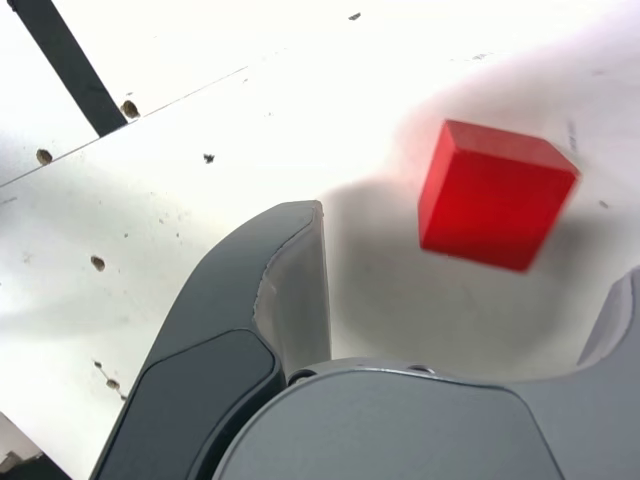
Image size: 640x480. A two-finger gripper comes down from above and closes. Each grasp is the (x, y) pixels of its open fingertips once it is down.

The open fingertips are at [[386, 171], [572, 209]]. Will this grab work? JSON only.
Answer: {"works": true}

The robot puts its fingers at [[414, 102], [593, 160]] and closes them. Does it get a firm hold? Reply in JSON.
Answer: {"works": true}

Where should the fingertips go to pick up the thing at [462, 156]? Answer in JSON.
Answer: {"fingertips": [[371, 202], [610, 161]]}

